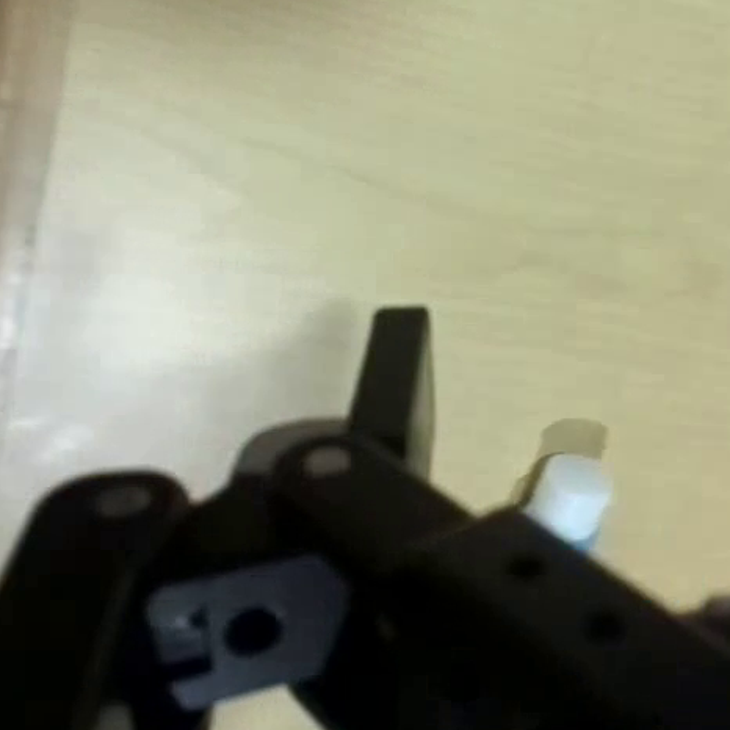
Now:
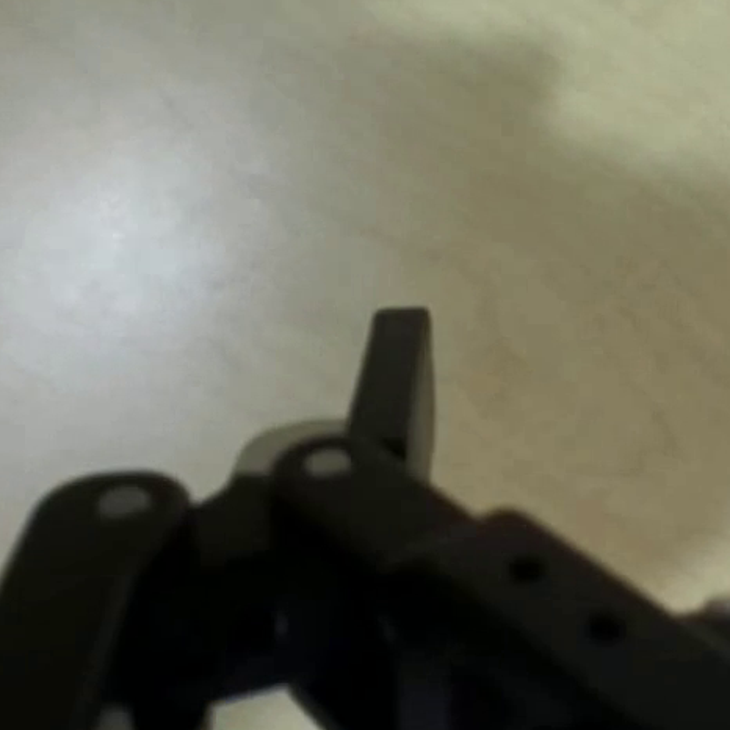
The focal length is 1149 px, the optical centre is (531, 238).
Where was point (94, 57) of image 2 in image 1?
[471, 200]
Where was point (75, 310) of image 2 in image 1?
[484, 334]
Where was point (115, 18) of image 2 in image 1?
[477, 177]
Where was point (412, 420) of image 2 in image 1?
on the gripper
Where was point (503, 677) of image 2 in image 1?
on the gripper
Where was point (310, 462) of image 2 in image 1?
on the gripper
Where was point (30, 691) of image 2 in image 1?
on the gripper
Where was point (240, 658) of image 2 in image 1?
on the gripper
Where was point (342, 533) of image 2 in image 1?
on the gripper
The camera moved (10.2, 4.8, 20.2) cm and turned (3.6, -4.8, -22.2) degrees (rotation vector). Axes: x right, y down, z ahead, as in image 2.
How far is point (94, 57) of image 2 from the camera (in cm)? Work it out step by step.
Match in image 1: (471, 200)
Lens distortion: small
Corrected for the turn = (471, 200) rotated by (-3.6, 4.8, 22.2) degrees = (570, 269)
Disparity in x = 570 − 94 = 476 px
Pixels from centre = 570 − 531 = 39 px
Depth = (focal length × move right − pixels from centre × move ahead) ÷ disparity = (1149 × 10.2 − 39 × 20.2) ÷ 476 = (11719.8 − 787.8) ÷ 476 = 10932 ÷ 476 = 23.0 cm
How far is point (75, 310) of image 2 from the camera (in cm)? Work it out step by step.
Match in image 1: (484, 334)
Lens distortion: small
Corrected for the turn = (484, 334) rotated by (-3.6, 4.8, 22.2) degrees = (531, 399)
Disparity in x = 531 − 75 = 456 px
Pixels from centre = 531 − 531 = 0 px
Depth = (focal length × move right − pixels from centre × move ahead) ÷ disparity = (1149 × 10.2 − 0 × 20.2) ÷ 456 = (11719.8 − 0) ÷ 456 = 11719.8 ÷ 456 = 25.7 cm
